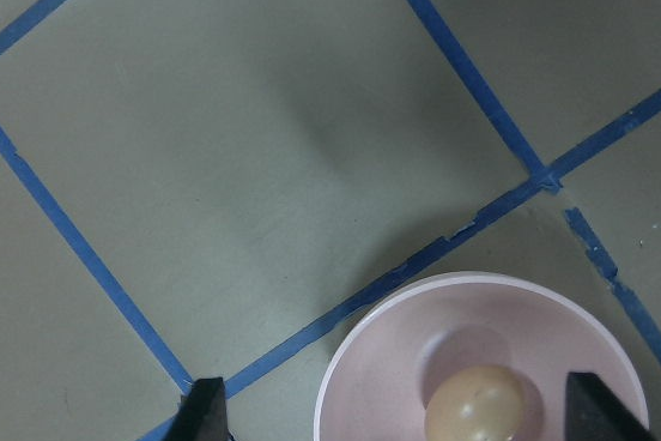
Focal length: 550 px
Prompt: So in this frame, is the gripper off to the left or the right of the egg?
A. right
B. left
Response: B. left

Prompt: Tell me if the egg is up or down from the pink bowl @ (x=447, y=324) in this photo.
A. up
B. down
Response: B. down

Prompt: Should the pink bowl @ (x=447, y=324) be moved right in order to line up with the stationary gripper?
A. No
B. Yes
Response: A. No

